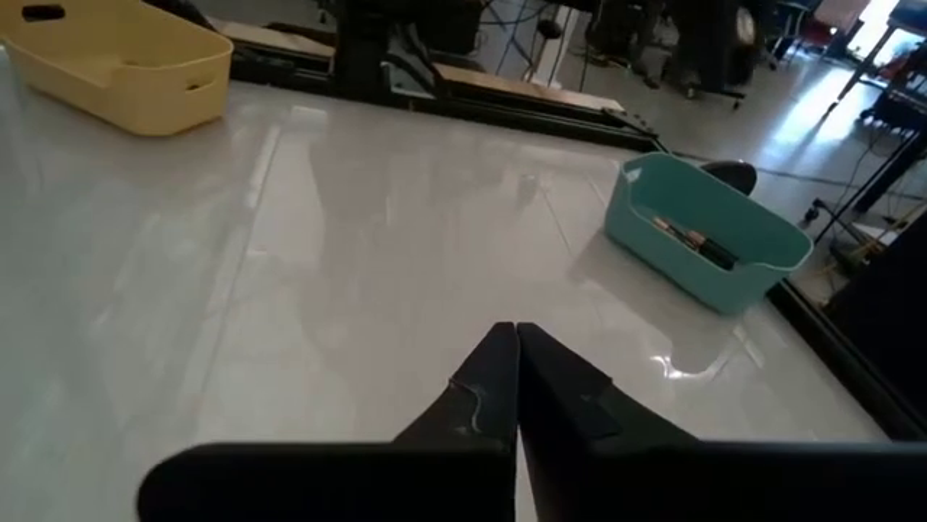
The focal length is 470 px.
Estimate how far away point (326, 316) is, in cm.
27.7
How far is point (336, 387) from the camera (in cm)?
24.3
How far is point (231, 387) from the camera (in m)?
0.228
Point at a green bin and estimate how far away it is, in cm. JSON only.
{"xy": [664, 189], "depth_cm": 45.9}
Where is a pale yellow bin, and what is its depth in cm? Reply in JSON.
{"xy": [105, 50], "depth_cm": 40.7}
